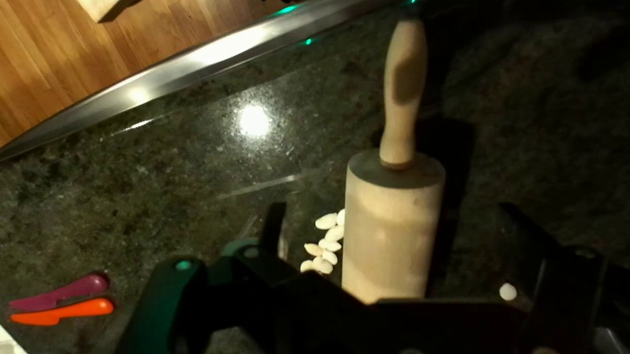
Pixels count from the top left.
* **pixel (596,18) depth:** 213 mm
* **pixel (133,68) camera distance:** 1339 mm
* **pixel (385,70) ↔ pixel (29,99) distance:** 1723 mm
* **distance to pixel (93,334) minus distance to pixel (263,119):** 185 mm
